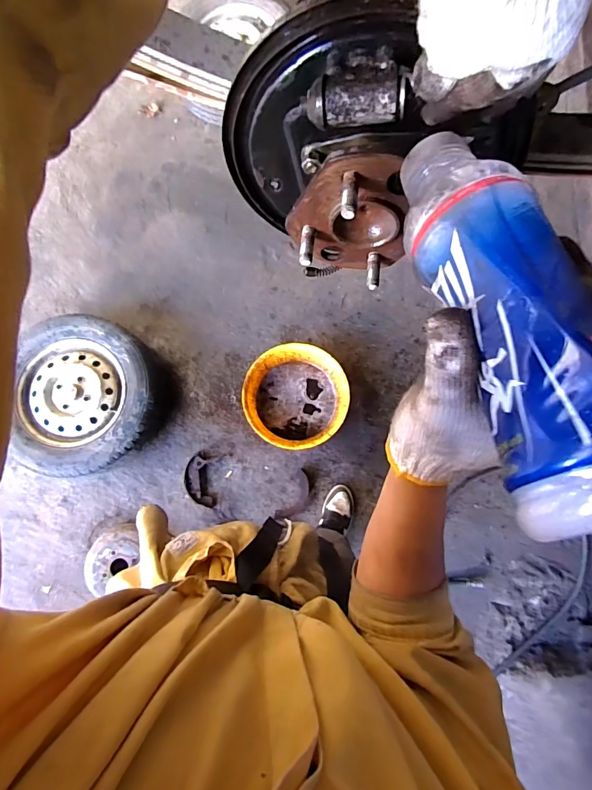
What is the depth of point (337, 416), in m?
1.37
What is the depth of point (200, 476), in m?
1.39
